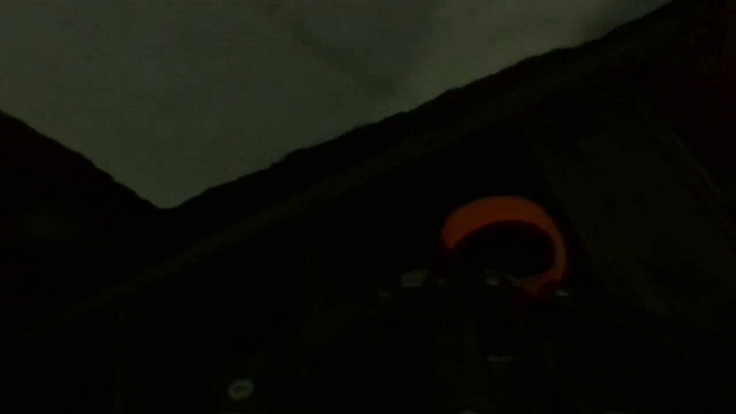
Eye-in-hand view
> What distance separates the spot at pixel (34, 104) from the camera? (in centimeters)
Roughly 12.2 cm.
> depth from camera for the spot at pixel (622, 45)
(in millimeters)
Roughly 167 mm from the viewpoint.
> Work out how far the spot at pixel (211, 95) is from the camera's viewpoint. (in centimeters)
13.6 cm.
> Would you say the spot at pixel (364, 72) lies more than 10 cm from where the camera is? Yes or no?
yes
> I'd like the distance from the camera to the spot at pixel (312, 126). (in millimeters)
About 161 mm from the camera.
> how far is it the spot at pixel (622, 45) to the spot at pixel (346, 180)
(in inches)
It's about 4.9 in.
